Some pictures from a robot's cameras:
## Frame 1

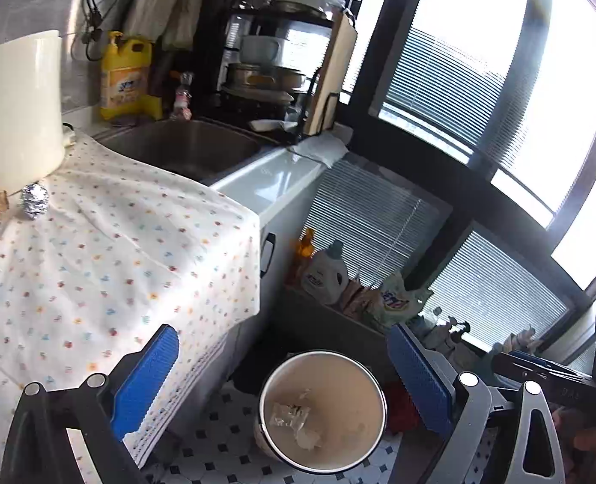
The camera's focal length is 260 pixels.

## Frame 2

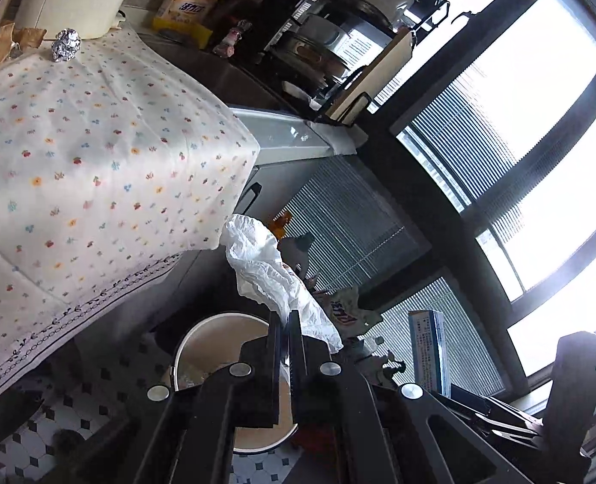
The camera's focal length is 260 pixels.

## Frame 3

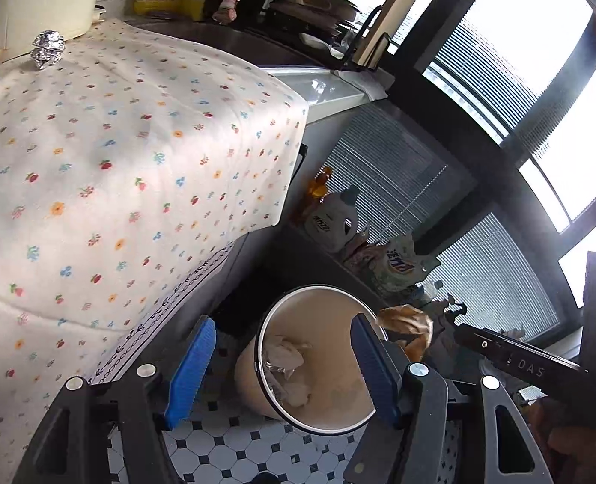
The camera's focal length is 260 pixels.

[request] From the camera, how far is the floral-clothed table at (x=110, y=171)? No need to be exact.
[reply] Roughly 11 centimetres.
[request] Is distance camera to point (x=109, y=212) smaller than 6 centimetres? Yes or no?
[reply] No
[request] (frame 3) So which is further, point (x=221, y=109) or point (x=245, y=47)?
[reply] Point (x=245, y=47), I'd say.
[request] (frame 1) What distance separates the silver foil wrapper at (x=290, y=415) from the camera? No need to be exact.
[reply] Maybe 53 centimetres.
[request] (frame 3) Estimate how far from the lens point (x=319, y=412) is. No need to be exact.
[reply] Around 44 centimetres.
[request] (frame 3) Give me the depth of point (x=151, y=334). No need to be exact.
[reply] It's roughly 31 centimetres from the lens.
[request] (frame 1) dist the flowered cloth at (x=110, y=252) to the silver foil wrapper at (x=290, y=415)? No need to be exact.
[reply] Around 54 centimetres.
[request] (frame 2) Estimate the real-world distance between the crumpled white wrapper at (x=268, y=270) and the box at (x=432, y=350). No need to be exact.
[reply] Around 14 centimetres, point to point.
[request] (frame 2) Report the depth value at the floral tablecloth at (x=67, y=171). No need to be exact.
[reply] Approximately 13 centimetres.
